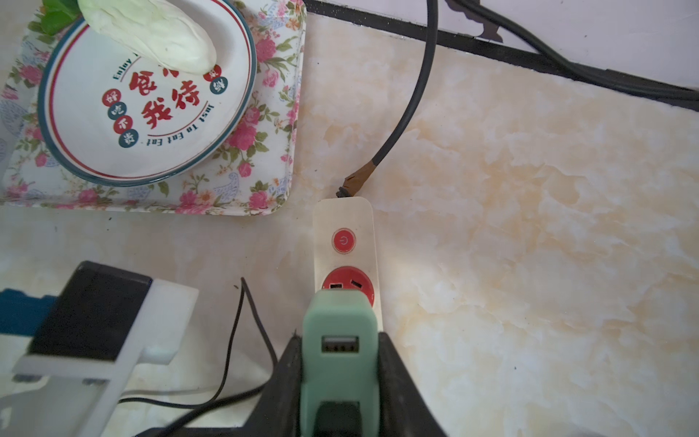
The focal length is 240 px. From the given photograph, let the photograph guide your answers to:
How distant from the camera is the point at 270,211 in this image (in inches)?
7.96

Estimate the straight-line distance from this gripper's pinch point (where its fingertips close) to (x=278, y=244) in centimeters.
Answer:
13.0

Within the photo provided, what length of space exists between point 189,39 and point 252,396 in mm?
274

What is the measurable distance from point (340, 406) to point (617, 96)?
33.9 centimetres

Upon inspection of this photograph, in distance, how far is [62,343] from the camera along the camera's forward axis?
0.09 metres

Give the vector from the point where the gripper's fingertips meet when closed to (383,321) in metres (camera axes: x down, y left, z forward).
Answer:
(0.031, -0.034, 0.099)

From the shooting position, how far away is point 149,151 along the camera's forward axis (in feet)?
0.73

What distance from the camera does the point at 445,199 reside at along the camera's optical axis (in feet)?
0.70

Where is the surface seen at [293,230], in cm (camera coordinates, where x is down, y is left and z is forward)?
(1.6, 4.1, 21.4)

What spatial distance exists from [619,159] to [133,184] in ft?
1.36

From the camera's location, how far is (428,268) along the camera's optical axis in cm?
20.2

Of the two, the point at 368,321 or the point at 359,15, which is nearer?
the point at 368,321

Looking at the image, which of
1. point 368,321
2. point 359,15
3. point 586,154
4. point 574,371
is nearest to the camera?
point 368,321

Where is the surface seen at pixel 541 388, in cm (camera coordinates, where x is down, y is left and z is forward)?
(12.2, -14.8, 18.0)

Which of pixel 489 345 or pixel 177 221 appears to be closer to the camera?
pixel 489 345

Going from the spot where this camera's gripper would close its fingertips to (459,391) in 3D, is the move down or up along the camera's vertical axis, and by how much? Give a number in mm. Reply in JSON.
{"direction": "down", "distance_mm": 75}

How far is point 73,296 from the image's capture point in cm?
9.2

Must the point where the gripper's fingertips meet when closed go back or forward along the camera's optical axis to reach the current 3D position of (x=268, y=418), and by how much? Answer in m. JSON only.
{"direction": "back", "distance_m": 0.035}

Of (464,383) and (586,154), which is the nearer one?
(464,383)

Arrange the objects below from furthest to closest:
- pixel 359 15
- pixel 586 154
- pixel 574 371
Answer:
pixel 359 15 > pixel 586 154 > pixel 574 371

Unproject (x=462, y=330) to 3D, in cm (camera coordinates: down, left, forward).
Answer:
(8.8, -9.6, 19.1)

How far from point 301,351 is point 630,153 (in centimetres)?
31.4

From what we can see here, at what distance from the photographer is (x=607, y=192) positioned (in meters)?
0.21

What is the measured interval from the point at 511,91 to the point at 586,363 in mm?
219

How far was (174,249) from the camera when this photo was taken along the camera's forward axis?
0.704ft

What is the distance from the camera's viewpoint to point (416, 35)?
0.26 m

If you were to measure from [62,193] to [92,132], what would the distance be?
61 millimetres
